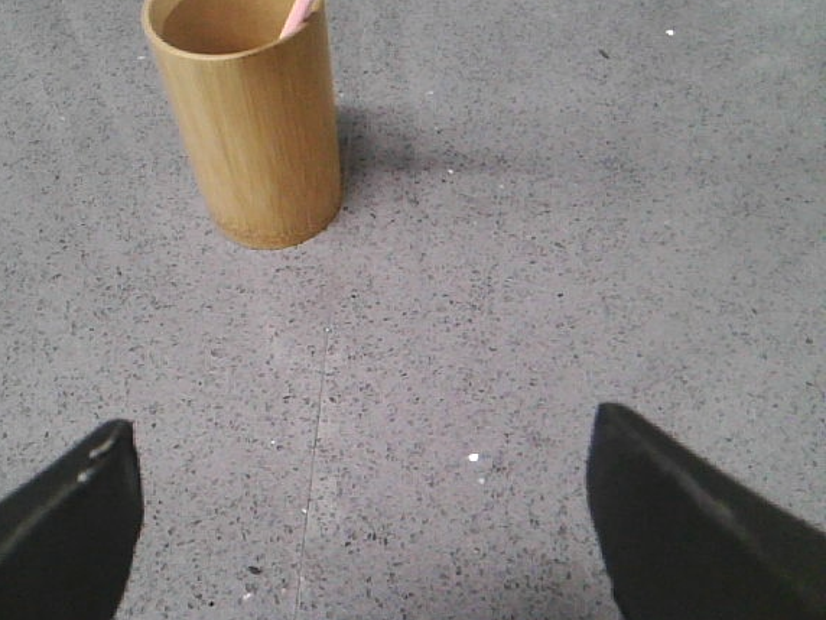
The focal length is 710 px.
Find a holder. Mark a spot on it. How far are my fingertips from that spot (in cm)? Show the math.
Where the fingertips would meet: at (377, 466), depth ≈ 11.7 cm
Holder: at (249, 100), depth ≈ 31.1 cm
Ahead = object depth - fingertip depth = 31.1 - 11.7 = 19.4 cm
Right of the fingertips ≈ -5.1 cm
Down from the fingertips ≈ -10.6 cm
Straight-line distance = √(ahead² + right² + down²) = √(19.4² + (-5.1)² + (-10.6)²) = 22.7 cm
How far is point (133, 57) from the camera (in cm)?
51.2
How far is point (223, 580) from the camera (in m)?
0.293
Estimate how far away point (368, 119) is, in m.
0.461
